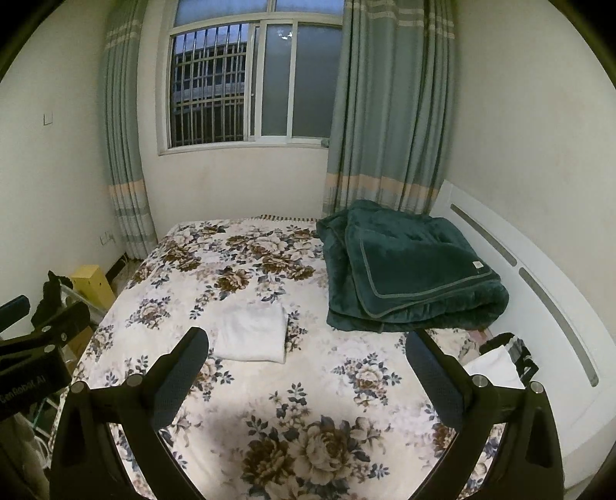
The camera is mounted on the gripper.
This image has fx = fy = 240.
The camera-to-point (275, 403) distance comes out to 66 cm.
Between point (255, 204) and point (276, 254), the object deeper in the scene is point (255, 204).
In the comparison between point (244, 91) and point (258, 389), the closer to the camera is point (258, 389).
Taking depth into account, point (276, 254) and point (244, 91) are 130 cm apart.
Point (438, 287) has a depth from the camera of 83 cm.
